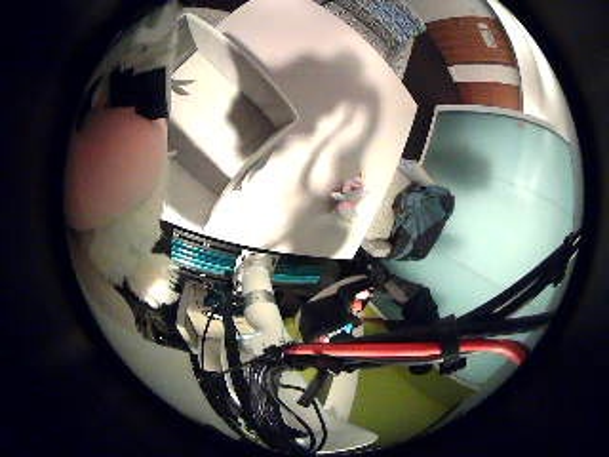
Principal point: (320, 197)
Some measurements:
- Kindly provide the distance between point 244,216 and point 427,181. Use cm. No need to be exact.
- They're about 140 centimeters apart.
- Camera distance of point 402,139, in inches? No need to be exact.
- It's roughly 22 inches from the lens.
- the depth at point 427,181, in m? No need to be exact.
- Roughly 1.11 meters.
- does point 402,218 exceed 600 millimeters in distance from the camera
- yes
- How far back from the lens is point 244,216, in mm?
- It's 345 millimeters away.
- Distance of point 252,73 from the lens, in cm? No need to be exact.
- Around 16 centimeters.
